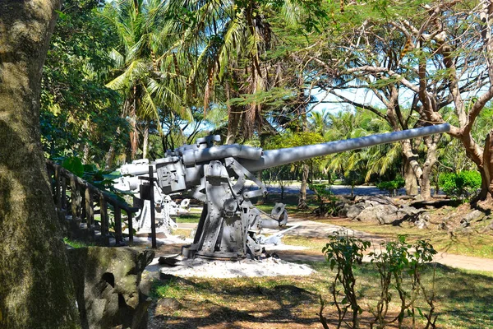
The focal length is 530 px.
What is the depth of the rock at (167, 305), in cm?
614.8
